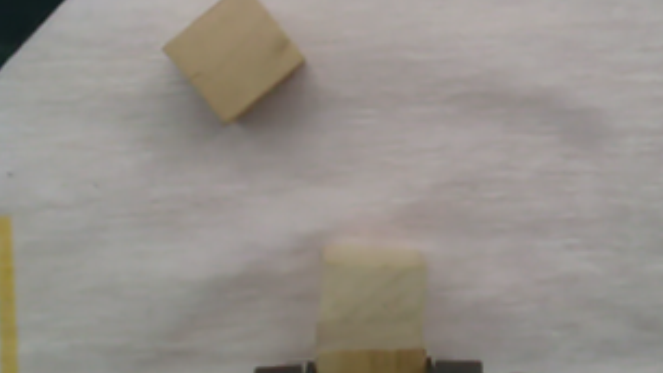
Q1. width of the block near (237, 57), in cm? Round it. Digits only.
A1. 3

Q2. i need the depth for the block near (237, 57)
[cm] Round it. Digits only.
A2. 28

